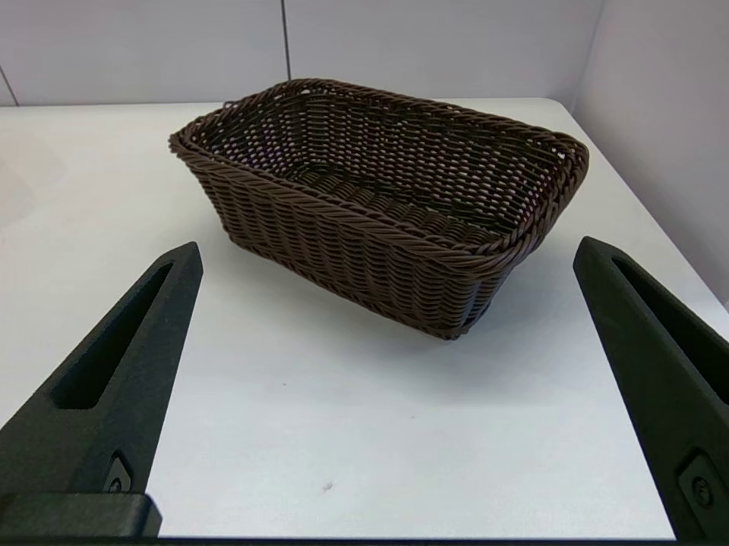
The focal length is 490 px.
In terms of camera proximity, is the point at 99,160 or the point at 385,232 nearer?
the point at 385,232

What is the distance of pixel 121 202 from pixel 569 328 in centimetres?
44.2

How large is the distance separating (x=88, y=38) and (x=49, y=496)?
0.75 metres

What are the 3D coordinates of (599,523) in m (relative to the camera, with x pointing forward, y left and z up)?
(0.255, -0.120, -0.129)

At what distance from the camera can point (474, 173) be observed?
17.00 inches

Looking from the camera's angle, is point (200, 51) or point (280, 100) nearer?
point (280, 100)

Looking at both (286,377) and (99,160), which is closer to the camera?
(286,377)

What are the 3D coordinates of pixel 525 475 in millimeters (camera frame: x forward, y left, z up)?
(276, -89, -113)

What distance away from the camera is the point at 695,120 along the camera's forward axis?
1.528 ft

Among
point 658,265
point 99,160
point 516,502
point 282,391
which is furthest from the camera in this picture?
point 99,160

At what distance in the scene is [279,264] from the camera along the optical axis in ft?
1.38

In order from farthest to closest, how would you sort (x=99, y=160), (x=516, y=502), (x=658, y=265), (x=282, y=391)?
(x=99, y=160)
(x=658, y=265)
(x=282, y=391)
(x=516, y=502)

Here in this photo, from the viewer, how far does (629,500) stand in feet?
0.87

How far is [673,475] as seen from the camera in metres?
0.09

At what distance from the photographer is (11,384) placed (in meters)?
0.32

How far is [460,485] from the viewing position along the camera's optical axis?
27.1 cm

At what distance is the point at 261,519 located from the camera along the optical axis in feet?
0.84

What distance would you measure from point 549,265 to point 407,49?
39.3 cm

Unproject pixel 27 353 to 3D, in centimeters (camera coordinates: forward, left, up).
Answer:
(34.2, 24.5, -5.9)

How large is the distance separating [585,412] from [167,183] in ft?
1.51

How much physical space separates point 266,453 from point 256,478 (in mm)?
15

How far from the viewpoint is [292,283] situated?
0.40m

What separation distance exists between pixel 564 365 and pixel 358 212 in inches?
6.83
